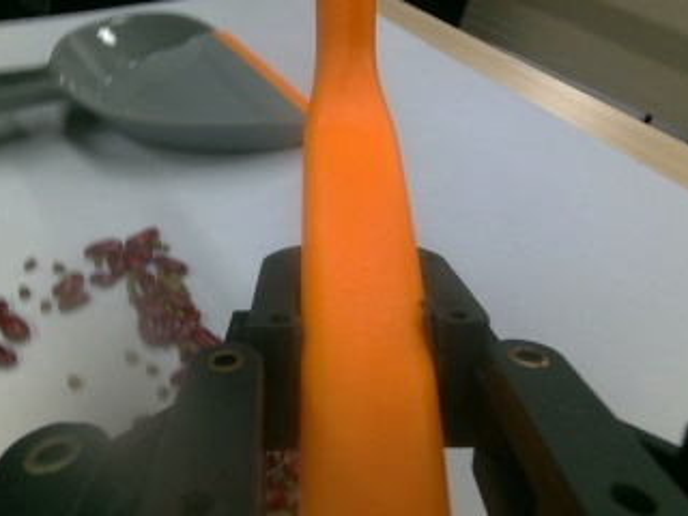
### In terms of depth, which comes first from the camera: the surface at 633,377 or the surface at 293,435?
surface at 293,435

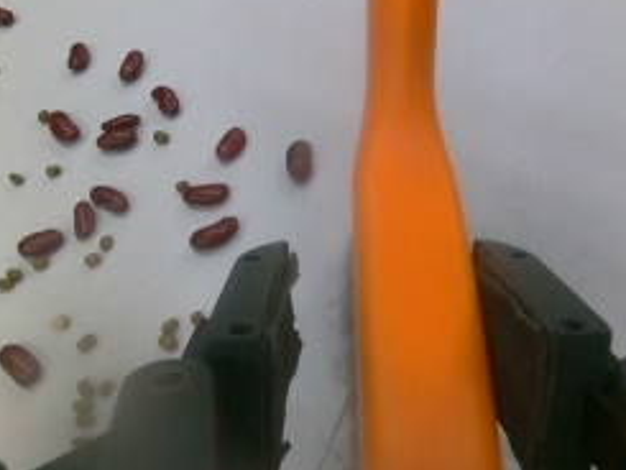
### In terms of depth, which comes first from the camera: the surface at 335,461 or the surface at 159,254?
surface at 335,461

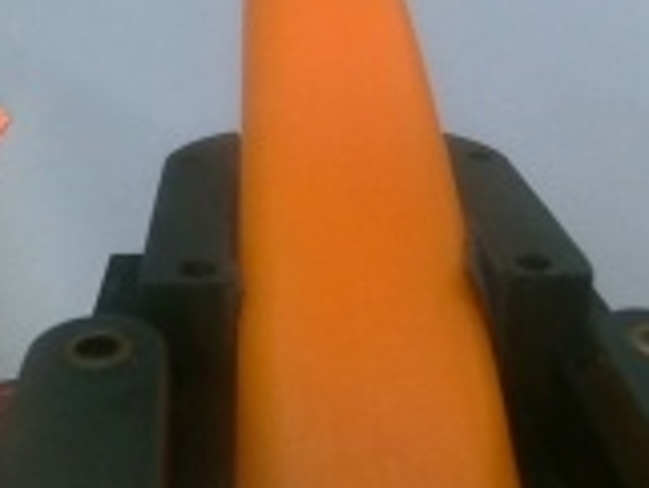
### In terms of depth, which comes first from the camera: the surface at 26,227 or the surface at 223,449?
surface at 223,449

